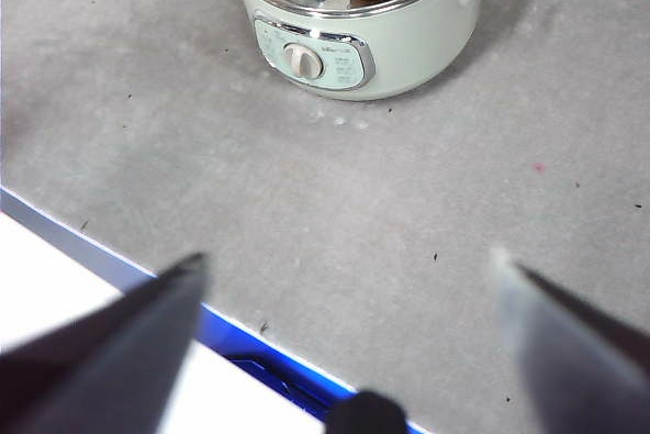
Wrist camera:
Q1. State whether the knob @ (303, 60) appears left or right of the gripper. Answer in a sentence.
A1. To bring the tool in line with the knob @ (303, 60), nudge it left.

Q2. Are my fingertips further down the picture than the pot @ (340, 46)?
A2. Yes.

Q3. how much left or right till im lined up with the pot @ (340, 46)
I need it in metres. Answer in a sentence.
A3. Seen from the wrist camera, the pot @ (340, 46) is offset from the fingertips by 0.016 m left.

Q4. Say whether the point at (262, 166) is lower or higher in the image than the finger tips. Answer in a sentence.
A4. The point at (262, 166) is higher in the image.

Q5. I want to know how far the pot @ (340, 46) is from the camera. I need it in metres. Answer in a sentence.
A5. The camera sees the pot @ (340, 46) at a depth of 0.428 m.

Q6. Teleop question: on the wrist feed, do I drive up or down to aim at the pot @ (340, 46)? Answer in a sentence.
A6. In the camera picture, the jaws need to travel toward the pot @ (340, 46) by going up.

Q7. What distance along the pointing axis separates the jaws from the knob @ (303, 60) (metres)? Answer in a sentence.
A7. Along the tool axis, the knob @ (303, 60) sits beyond the tool tip by 0.336 m.

